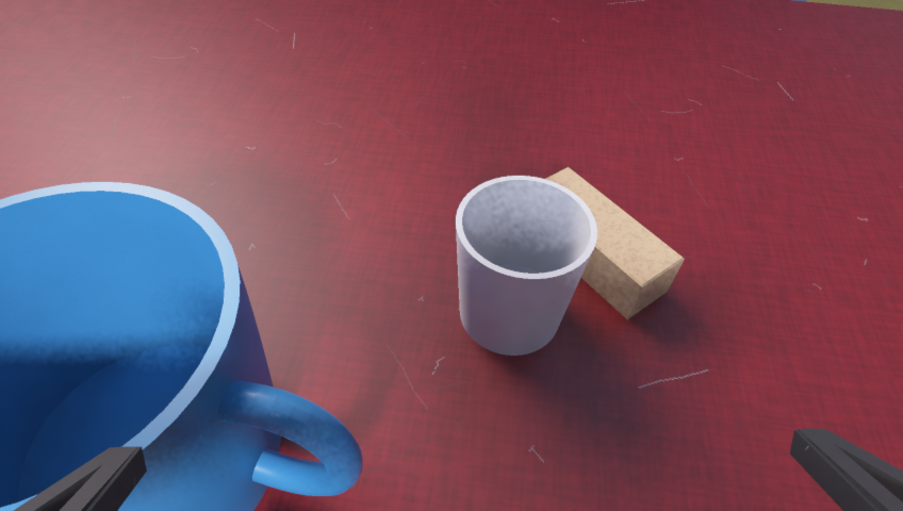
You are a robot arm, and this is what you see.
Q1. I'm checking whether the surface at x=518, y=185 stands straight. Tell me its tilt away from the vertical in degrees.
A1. 4

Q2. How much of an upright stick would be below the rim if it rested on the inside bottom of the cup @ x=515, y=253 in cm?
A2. 4.6

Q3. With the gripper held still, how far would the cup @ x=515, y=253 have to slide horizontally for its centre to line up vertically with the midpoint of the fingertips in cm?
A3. 10.5

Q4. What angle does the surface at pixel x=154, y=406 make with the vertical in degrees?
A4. 90

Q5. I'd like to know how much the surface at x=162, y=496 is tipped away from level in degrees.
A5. 86

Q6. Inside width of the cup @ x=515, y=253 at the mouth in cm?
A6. 4.5

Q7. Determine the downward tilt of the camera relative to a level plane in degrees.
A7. 50

